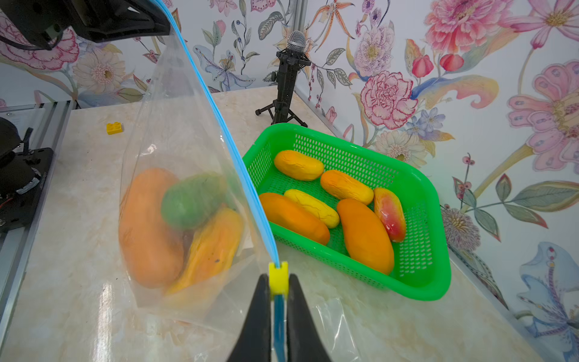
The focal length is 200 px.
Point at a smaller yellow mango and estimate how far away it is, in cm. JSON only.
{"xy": [314, 206], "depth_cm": 40.1}
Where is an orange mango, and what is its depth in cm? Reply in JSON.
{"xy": [389, 211], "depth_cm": 40.7}
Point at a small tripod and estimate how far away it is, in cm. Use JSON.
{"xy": [294, 61], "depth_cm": 49.0}
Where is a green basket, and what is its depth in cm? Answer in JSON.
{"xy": [419, 278], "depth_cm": 31.7}
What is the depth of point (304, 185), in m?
0.480
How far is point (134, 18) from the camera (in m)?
0.169
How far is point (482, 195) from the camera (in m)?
0.380
